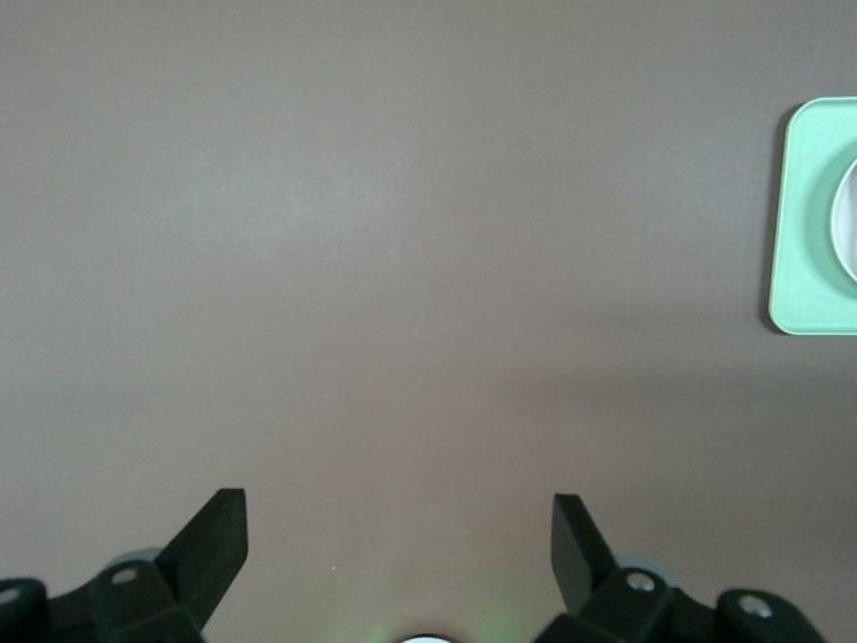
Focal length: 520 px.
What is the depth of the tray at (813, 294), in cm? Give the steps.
Actual size ≈ 26.5 cm
Edge pixels: (812, 101), (812, 334)
Size in the image = 334 - 101 = 233 px
Depth = focal length · actual size / size in the image = 520 · 26.5 / 233 = 59.1 cm
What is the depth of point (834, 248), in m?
0.587
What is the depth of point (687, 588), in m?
0.670
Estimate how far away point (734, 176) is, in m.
0.597
